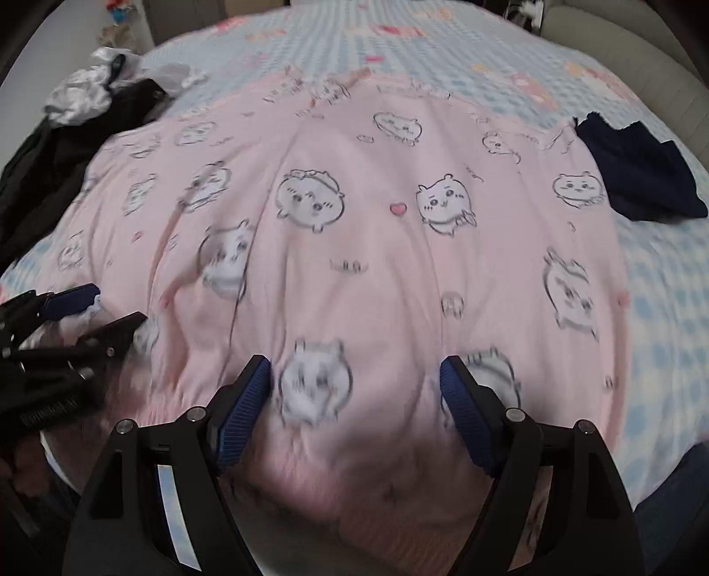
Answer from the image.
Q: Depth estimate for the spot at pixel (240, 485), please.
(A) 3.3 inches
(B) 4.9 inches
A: A
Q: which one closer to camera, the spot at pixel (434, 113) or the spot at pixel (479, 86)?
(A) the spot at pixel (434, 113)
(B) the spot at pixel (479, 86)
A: A
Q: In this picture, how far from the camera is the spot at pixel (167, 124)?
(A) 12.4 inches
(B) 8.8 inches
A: B
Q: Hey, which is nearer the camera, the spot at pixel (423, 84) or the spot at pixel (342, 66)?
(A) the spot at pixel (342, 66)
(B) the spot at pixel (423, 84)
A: B
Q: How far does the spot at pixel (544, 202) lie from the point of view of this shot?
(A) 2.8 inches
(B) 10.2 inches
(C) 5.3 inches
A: C
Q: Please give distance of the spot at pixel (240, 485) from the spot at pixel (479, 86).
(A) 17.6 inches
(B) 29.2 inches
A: A
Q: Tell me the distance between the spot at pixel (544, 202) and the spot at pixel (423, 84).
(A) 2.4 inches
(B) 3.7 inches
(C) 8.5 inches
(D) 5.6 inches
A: C
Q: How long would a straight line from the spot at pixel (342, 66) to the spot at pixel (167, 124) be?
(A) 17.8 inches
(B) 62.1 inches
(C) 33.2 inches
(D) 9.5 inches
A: D
